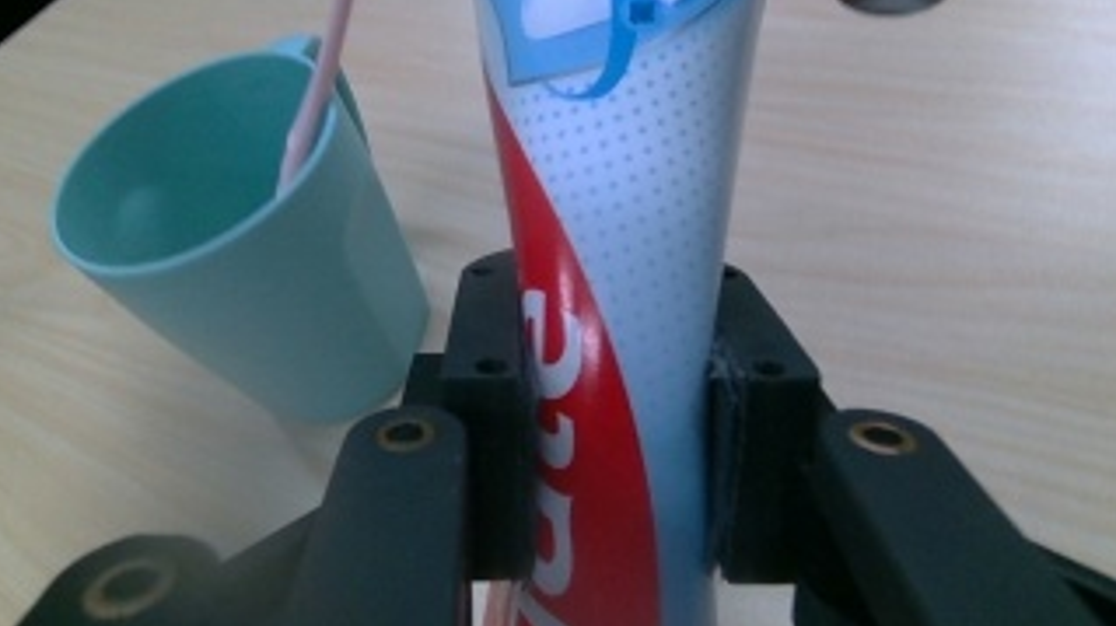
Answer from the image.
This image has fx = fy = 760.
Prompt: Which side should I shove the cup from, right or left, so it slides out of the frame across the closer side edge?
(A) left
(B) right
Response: B

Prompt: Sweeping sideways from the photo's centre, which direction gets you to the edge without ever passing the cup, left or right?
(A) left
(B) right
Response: B

